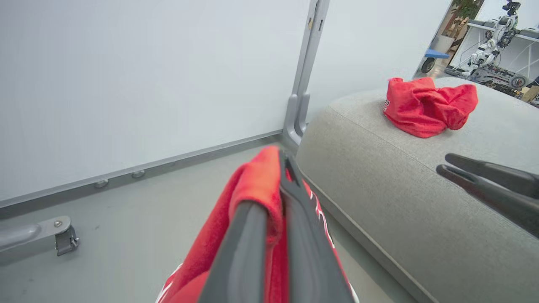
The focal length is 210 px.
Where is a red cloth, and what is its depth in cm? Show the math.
Location: (425, 108)
Endpoints: (425, 137), (434, 84)
Size in the image = sqrt((434 - 425)^2 + (137 - 84)^2) = 54 px
True size ≈ 11.2 cm
Depth = focal length * true size / size in the image = 210 * 11.2 / 54 = 43.6 cm
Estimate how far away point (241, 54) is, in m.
0.593
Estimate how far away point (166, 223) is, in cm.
55.1
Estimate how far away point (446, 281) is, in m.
0.362
